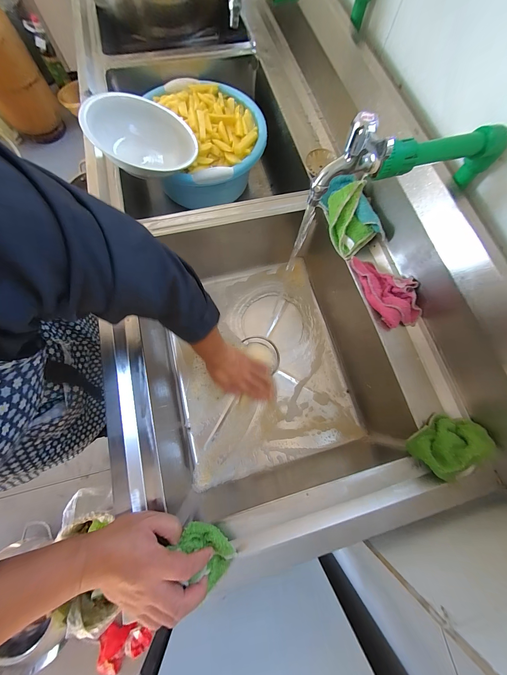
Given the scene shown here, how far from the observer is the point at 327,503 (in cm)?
34.3

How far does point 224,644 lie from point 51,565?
0.348 meters

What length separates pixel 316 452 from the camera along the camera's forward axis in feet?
1.722

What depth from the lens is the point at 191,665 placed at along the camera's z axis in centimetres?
38.2

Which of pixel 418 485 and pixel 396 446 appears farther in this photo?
pixel 396 446

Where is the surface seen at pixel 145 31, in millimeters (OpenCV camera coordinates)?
(-308, -877, 685)

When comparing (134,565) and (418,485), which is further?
(418,485)

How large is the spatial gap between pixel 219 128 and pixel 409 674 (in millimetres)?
1028

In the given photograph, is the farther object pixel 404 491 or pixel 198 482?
pixel 198 482

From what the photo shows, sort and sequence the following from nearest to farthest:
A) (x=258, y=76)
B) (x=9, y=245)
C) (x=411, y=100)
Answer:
1. (x=9, y=245)
2. (x=411, y=100)
3. (x=258, y=76)

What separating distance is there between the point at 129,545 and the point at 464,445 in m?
0.453

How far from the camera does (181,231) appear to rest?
18.53 inches

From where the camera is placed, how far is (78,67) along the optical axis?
46.90 inches

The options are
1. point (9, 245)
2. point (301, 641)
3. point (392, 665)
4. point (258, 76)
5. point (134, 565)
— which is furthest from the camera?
point (258, 76)

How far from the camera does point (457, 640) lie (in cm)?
20.6

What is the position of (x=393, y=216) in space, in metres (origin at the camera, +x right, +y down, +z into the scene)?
(0.252, -0.217, 0.431)

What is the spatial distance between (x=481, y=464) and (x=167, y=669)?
0.591m

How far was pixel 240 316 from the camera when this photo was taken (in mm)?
623

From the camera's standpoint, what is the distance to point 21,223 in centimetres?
13.6

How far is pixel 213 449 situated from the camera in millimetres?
526

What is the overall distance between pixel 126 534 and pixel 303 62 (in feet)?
3.237

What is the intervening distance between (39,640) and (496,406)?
1.370 metres

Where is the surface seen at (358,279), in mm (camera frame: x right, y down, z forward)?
(201, -110, 456)
